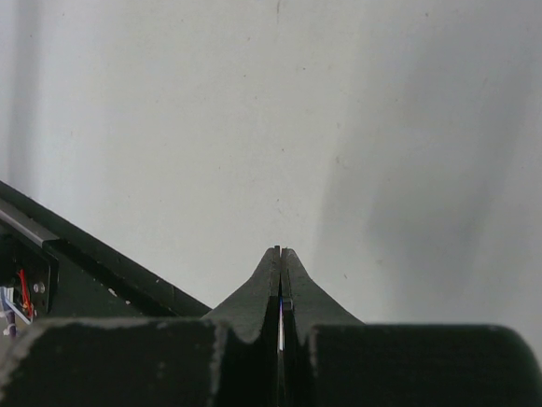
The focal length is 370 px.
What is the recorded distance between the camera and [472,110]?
0.174 m

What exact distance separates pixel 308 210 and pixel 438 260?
0.269ft

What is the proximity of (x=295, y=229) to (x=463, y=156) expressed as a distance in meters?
0.107

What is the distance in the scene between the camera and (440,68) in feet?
0.596

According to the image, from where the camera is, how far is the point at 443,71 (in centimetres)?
18.1

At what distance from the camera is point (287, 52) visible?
0.769 feet

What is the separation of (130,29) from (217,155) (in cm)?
15.6

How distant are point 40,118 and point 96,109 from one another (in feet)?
0.400

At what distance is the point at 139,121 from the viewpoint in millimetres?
328

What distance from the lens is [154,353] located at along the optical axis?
0.105ft

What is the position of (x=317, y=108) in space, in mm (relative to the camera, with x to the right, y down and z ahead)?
(29, -58, 224)

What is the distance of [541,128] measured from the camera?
0.158 m

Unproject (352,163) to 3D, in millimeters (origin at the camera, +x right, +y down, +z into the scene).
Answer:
(47, -23, 212)

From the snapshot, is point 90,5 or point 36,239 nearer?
point 90,5

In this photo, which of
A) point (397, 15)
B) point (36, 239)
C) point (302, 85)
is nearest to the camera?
point (397, 15)

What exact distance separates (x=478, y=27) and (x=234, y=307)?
176mm

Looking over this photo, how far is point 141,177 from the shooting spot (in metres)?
0.331

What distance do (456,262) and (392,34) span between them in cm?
12.6

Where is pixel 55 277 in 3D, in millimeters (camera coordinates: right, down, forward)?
(-248, 86, 424)

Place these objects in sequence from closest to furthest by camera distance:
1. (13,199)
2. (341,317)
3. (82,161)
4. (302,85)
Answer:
(341,317)
(302,85)
(82,161)
(13,199)

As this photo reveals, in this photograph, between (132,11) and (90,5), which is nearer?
(132,11)

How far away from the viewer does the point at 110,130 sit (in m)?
0.354

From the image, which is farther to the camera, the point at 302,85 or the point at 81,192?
the point at 81,192
